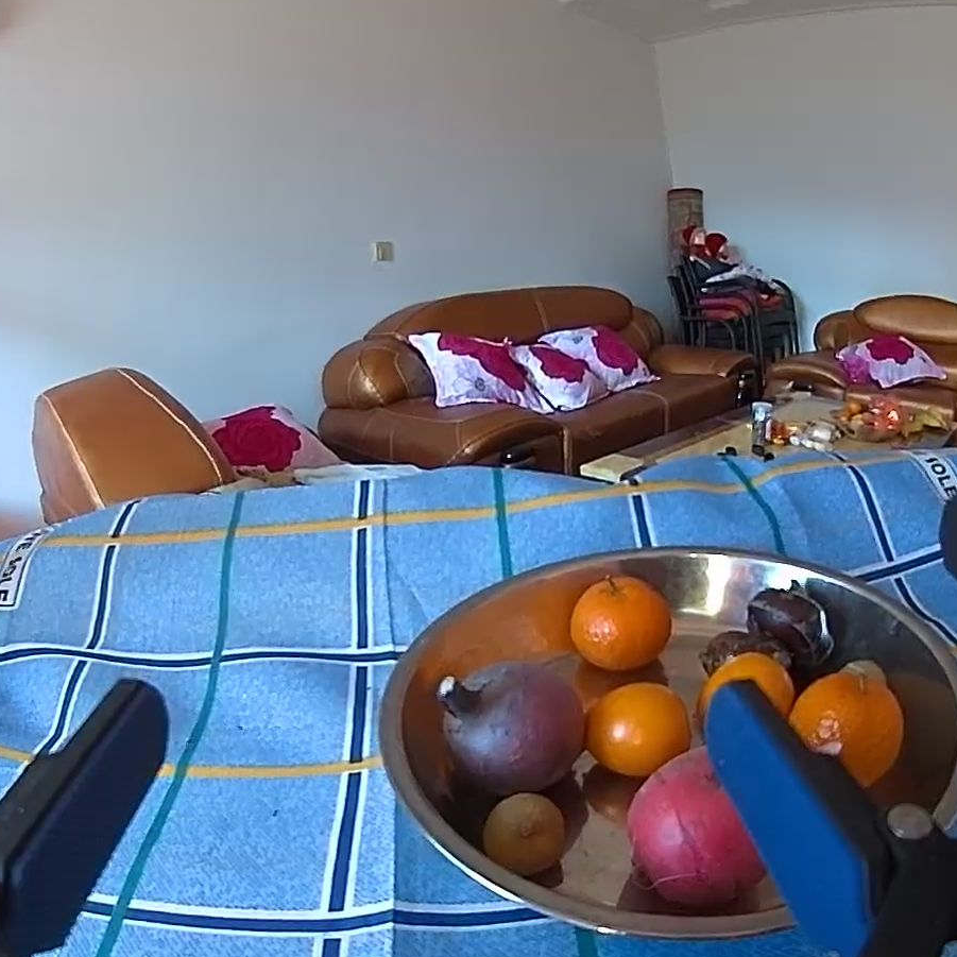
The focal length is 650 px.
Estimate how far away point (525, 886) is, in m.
0.149
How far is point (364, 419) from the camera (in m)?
2.494
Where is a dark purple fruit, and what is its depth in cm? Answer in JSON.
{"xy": [513, 728], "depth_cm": 21.2}
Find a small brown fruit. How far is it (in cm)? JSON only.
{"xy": [525, 833], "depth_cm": 18.6}
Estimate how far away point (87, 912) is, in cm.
17.1
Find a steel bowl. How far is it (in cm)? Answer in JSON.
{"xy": [411, 731], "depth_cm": 22.9}
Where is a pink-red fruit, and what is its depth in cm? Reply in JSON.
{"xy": [691, 824], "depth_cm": 15.3}
